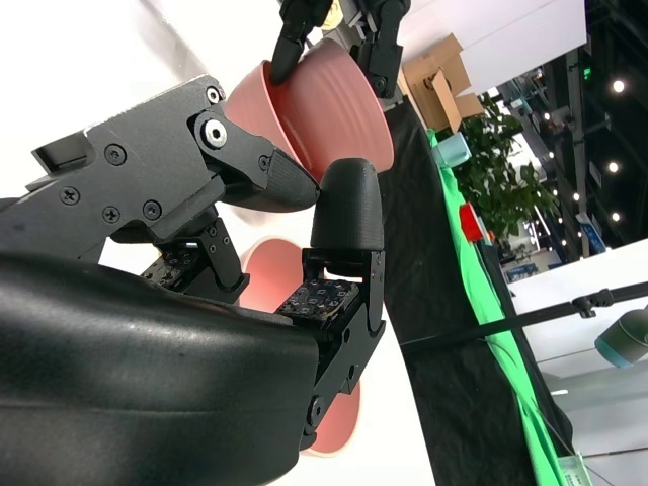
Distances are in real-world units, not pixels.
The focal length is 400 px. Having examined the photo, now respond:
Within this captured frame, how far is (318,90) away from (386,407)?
0.336 metres

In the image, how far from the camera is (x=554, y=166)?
4.648 metres

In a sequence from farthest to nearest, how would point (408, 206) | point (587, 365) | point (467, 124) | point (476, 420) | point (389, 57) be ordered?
point (467, 124), point (587, 365), point (408, 206), point (476, 420), point (389, 57)

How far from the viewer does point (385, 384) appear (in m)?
0.468

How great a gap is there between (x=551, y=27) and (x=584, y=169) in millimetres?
3042

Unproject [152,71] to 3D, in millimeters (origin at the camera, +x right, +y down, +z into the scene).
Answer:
(-130, -130, 296)

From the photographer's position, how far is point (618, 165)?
4430mm

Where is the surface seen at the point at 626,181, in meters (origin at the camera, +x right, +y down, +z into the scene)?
(3.344, -0.711, 4.406)

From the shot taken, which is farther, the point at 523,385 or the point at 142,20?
the point at 523,385

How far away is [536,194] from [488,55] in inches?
78.13

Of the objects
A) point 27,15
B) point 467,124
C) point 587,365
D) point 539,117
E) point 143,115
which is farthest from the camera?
point 539,117

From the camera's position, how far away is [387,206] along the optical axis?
107.4 centimetres

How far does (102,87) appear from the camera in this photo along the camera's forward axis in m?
0.242

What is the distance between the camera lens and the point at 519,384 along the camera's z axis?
862 mm

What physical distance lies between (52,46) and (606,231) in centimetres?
546.3

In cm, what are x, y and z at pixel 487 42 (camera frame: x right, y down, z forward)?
(86.6, -109.6, 213.1)

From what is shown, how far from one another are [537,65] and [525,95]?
8.880ft

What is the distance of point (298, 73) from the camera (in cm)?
32.7

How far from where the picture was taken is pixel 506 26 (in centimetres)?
208.9

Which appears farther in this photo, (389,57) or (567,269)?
(567,269)

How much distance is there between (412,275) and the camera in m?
0.988

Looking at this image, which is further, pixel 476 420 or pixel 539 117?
pixel 539 117

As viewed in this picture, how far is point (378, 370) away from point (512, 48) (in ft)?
7.605
